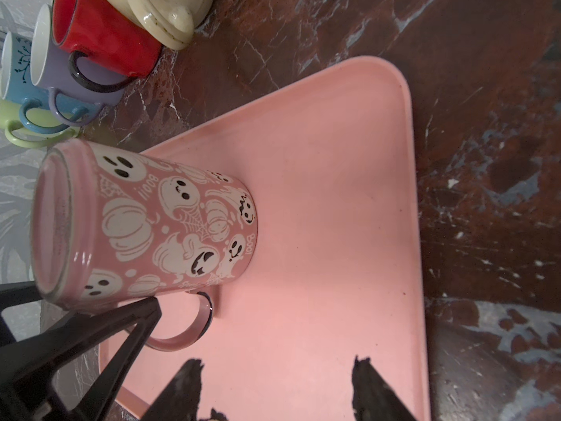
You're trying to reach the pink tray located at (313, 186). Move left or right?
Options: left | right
right
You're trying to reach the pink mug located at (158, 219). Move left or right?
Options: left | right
left
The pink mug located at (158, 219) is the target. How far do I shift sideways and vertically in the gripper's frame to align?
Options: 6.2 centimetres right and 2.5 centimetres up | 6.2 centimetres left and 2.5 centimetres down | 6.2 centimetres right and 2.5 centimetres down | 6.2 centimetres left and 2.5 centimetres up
6.2 centimetres left and 2.5 centimetres up
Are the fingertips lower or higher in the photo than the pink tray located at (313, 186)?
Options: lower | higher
lower
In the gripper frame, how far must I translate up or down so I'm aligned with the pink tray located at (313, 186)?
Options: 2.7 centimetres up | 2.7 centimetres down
2.7 centimetres up
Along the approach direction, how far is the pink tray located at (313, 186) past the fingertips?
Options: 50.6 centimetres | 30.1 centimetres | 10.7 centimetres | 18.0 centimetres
10.7 centimetres
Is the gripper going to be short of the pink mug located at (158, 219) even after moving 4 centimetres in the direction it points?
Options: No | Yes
Yes
